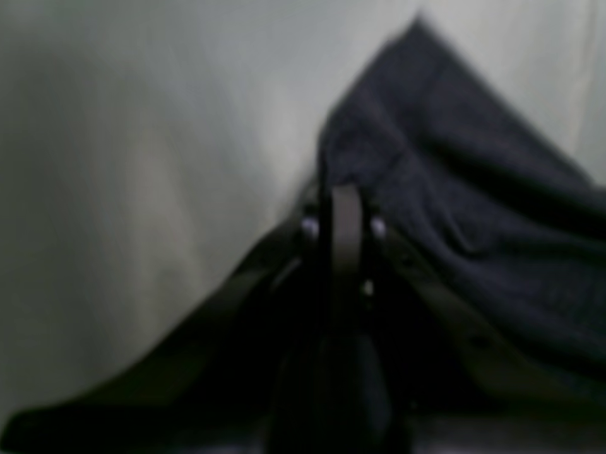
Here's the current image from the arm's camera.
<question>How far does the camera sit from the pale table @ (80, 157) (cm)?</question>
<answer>around 14.0 cm</answer>
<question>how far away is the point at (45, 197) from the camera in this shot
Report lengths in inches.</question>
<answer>around 5.4 in</answer>
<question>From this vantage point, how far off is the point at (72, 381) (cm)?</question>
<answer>around 12.4 cm</answer>
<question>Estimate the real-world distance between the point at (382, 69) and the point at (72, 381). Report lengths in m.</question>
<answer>around 0.176 m</answer>
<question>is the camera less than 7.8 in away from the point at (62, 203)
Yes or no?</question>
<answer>yes</answer>
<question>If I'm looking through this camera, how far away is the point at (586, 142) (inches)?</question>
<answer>around 6.2 in</answer>
